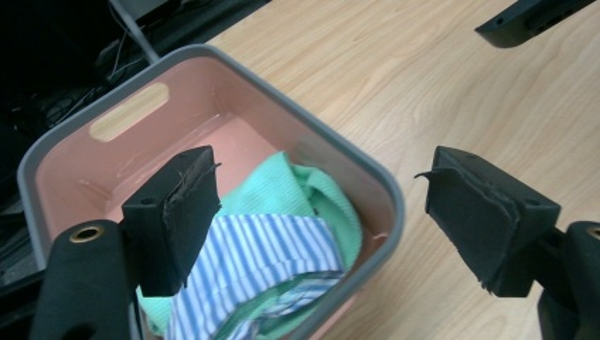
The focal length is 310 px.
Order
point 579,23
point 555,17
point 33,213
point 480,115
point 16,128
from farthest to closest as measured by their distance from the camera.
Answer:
point 16,128, point 579,23, point 480,115, point 33,213, point 555,17

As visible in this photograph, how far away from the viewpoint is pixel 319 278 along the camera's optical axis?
0.701 ft

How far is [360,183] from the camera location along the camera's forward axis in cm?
20.8

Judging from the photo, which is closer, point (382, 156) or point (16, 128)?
point (382, 156)

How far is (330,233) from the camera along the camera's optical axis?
0.23 meters

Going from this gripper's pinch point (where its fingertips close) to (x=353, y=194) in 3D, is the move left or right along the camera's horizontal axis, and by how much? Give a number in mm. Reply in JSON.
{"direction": "right", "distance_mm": 29}

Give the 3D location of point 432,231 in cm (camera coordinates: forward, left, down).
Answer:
(24.1, -10.4, 4.8)

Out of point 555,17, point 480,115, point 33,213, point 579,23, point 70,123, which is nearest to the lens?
point 555,17

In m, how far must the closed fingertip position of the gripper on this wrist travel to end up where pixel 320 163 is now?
0.13

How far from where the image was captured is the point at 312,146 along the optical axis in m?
0.24

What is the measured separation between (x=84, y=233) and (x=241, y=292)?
0.492 feet

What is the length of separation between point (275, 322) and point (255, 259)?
1.77 inches

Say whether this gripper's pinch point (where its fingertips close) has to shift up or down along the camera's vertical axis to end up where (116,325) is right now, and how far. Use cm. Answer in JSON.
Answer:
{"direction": "down", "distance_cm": 2.2}

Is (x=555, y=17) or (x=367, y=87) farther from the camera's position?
(x=367, y=87)

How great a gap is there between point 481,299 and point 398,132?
0.16 metres

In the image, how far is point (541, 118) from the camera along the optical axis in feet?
0.91

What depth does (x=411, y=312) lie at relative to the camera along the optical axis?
0.704 feet

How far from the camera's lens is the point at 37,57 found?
52.14 inches

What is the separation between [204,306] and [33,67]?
68.05 inches

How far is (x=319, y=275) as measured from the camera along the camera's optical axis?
0.21m

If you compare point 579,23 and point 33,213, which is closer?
point 33,213

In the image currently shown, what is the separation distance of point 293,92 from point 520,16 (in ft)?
0.81

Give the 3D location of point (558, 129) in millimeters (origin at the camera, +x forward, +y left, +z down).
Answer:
(267, -226, -36)

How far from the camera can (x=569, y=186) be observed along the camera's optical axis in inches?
9.38

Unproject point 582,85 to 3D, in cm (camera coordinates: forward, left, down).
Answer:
(28.6, -26.5, -7.9)

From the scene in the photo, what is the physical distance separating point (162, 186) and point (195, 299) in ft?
0.53

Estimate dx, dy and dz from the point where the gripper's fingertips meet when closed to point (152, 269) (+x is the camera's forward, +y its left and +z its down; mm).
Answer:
(-37, 46, 22)
